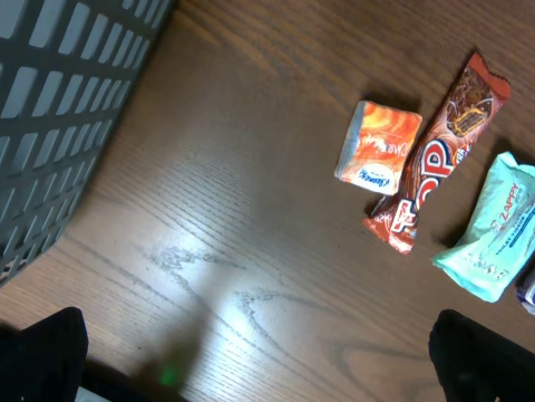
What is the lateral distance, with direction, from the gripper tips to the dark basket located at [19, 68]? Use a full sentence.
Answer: The side-to-side move that centers the gripper on the dark basket is 10.8 centimetres to the left.
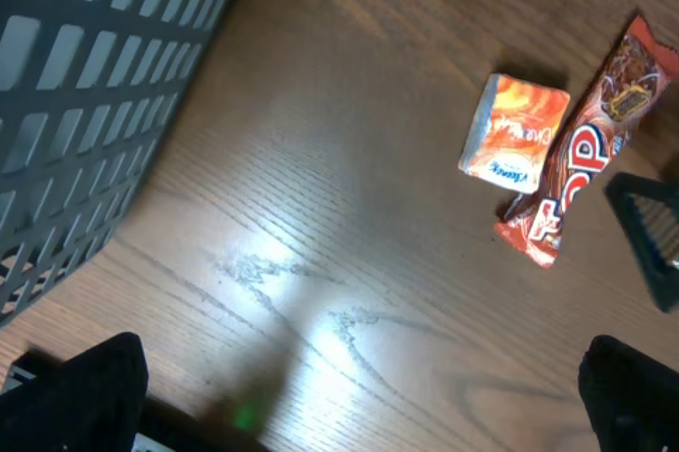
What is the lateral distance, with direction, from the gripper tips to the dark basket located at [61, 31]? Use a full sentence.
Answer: The side-to-side move that centers the gripper on the dark basket is 10.8 centimetres to the left.
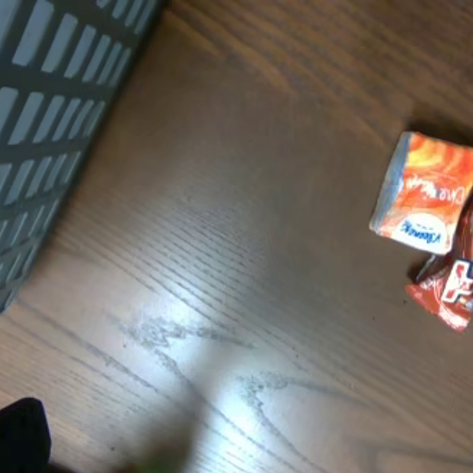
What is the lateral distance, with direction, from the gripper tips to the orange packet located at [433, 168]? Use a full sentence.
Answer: The side-to-side move that centers the gripper on the orange packet located at [433, 168] is 10.9 centimetres to the right.
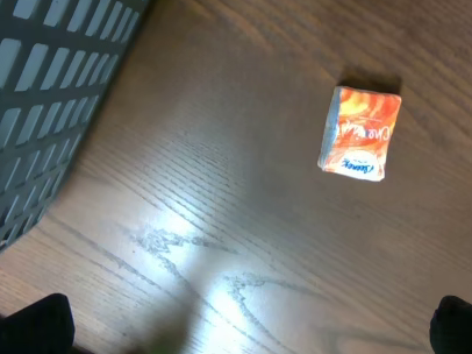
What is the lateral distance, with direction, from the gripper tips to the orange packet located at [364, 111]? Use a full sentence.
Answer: The side-to-side move that centers the gripper on the orange packet located at [364, 111] is 9.6 centimetres to the right.
